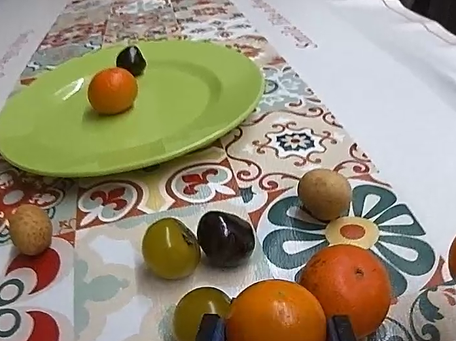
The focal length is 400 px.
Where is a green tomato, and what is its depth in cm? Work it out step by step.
Position in the image: (168, 243)
Edges: (147, 227), (192, 272)
Span in pixels = sqrt((192 - 147)^2 + (272 - 227)^2) = 64 px
Physical span: about 2.9 cm
Depth = focal length * physical span / span in pixels = 400 * 2.9 / 64 = 18.1 cm
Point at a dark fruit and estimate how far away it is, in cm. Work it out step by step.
Position in the image: (226, 238)
Edges: (197, 239), (254, 239)
Span in pixels = 254 - 197 = 57 px
Physical span: about 2.7 cm
Depth = focal length * physical span / span in pixels = 400 * 2.7 / 57 = 18.9 cm
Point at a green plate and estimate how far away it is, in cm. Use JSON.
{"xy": [197, 91], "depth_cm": 31.4}
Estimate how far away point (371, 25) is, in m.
0.500
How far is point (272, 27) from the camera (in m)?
0.461
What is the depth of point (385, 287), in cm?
15.9
